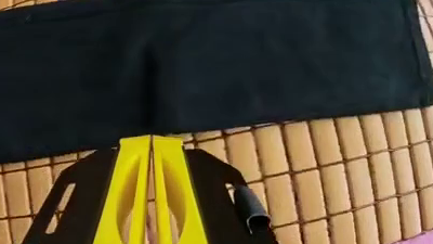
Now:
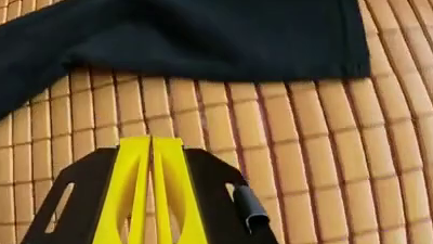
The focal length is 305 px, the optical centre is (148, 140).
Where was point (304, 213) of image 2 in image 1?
[329, 130]
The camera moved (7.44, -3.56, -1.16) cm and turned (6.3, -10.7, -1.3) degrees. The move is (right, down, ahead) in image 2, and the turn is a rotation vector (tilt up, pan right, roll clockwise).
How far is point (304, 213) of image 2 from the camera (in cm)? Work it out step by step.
Same point in image 1: (329, 130)
Lens distortion: too large to triangulate
Estimated depth ≈ 20.9 cm
